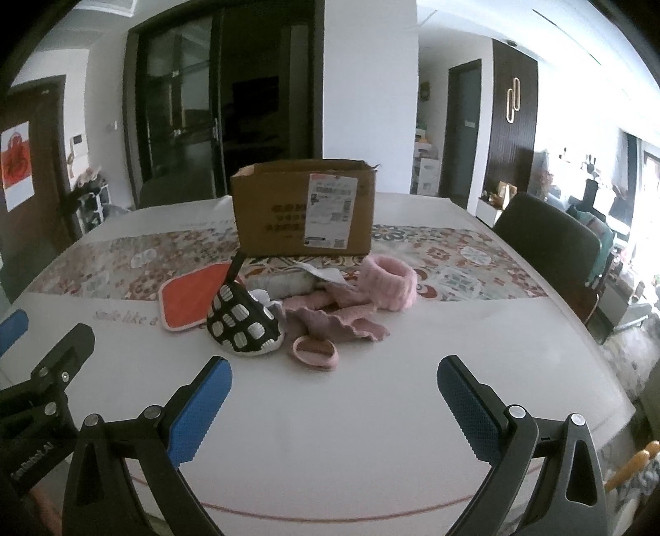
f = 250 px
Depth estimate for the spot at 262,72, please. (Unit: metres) 1.249
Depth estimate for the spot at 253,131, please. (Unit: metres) 1.497
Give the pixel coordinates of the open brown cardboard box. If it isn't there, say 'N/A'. 303,208
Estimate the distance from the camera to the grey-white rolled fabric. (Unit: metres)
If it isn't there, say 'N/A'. 0.322
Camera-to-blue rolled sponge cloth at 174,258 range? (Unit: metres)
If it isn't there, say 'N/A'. N/A
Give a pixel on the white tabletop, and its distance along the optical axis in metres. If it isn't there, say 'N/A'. 371,433, 0.197 meters
